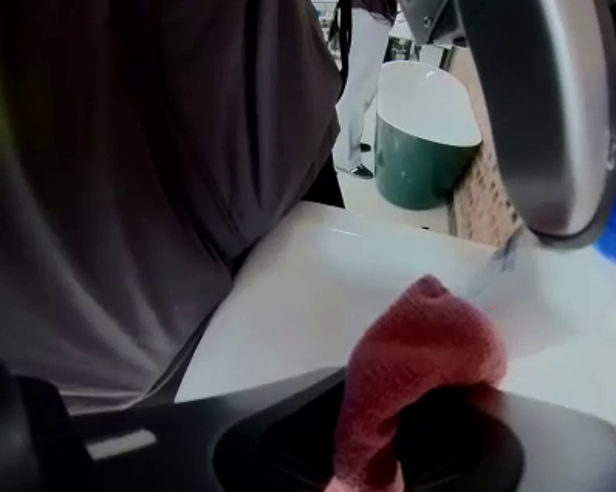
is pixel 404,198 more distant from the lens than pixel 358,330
Yes
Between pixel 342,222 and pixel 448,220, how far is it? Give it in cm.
Approximately 133.2 centimetres
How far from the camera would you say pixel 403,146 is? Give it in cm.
Approximately 103.6 centimetres
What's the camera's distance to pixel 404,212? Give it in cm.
Approximately 133.5 centimetres
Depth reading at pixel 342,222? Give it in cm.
Approximately 18.0 centimetres
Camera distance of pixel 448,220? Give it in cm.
Approximately 123.0 centimetres
